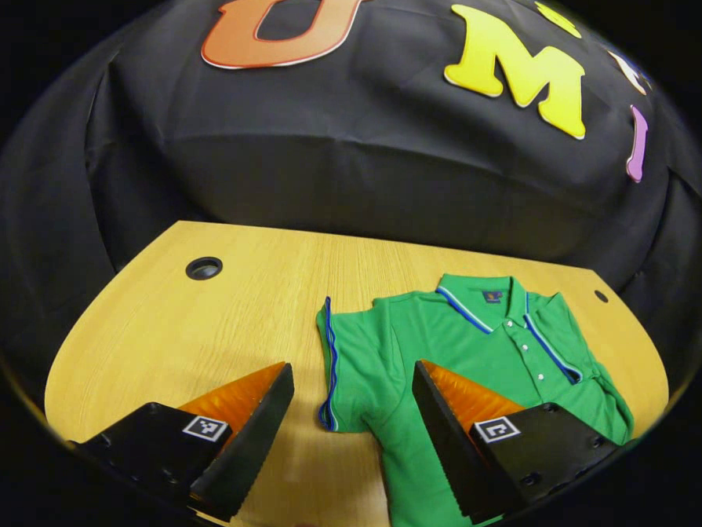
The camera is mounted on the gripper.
Question: How far does the light wood-grain tabletop at (213,325) lie from the point of view of this shot, in millimeters? Roughly is fine. Just the number.
Answer: 222

Question: Is the point at (438,417) nearer to the camera than the black cloth back wall at (346,160), or the other way round?
Answer: point at (438,417)

Question: Say whether the point at (433,426) sits closer to the lens than the point at (378,127) does.
Answer: yes

Question: In this image, is the point at (409,80) over 100 mm away from the camera?
Answer: yes

Question: Say how much deeper the point at (189,199) sits than the point at (374,126). In millimeters, please. Roughly is fine. Just the number.
Answer: 54

